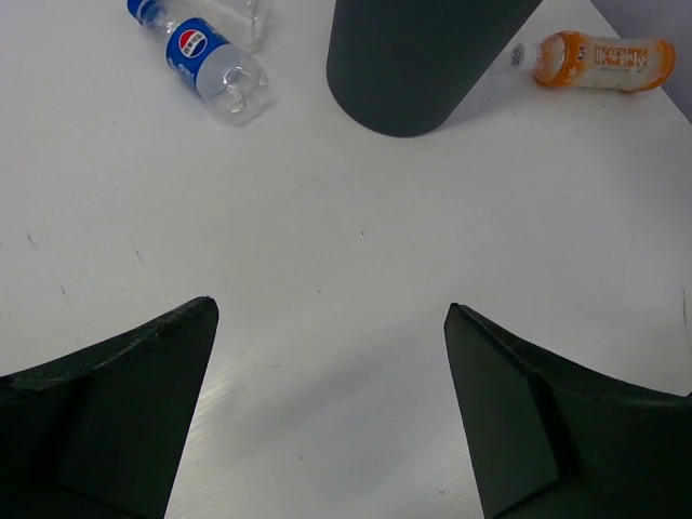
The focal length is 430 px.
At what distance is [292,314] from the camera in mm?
381

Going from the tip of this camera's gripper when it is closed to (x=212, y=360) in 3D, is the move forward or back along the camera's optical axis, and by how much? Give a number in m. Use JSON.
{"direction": "forward", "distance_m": 0.203}

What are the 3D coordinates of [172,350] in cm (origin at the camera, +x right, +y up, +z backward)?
(-4.7, -2.4, -11.5)

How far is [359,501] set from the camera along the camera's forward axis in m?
0.342

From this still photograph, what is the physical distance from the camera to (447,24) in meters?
0.325

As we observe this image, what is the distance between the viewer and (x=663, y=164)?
55.6cm

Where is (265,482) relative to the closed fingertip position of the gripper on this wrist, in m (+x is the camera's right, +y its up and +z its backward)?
(-0.057, -0.156, -0.182)

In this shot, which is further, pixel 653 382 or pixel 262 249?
pixel 653 382

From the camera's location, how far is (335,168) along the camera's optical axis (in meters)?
0.441

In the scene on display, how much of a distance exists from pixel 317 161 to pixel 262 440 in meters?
0.269

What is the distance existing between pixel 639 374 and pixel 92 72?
0.638 metres

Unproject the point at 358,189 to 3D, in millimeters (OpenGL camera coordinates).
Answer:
(13, 76, -438)

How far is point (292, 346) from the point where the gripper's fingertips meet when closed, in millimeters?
232

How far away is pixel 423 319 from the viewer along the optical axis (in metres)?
0.407

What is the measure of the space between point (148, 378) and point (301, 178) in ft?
1.135

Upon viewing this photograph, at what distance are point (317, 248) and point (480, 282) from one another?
0.171 m

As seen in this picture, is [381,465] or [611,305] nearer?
[381,465]

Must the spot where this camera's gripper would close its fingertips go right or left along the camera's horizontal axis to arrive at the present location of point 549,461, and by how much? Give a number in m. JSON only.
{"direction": "right", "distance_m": 0.042}

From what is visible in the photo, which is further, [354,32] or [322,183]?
[322,183]

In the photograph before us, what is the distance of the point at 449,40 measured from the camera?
339 millimetres

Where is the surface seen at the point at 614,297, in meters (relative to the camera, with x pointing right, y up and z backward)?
(0.298, -0.038, -0.467)

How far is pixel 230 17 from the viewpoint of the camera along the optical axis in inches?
16.97

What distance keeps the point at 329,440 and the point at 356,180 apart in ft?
0.826

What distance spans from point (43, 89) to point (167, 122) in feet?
0.377

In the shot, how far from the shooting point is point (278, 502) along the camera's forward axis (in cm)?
32.9

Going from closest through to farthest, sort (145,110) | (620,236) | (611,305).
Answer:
(145,110) < (611,305) < (620,236)

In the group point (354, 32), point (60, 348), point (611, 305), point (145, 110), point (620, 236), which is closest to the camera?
point (60, 348)
